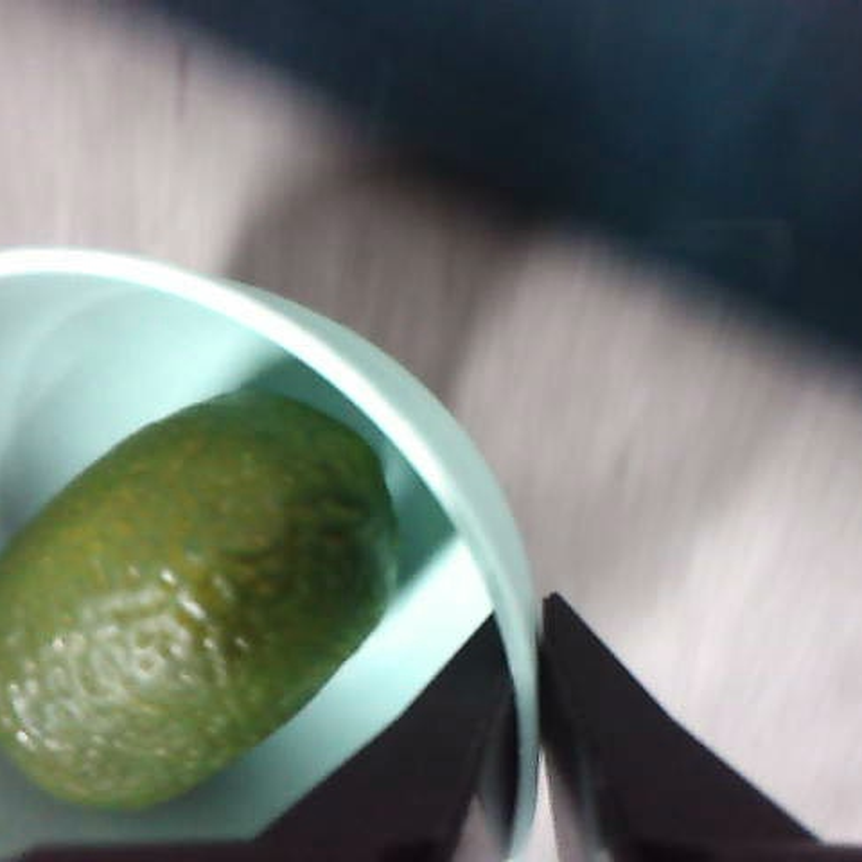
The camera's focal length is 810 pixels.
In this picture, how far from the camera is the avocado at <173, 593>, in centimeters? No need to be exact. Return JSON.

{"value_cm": 11}

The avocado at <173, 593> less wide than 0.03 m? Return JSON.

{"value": false}

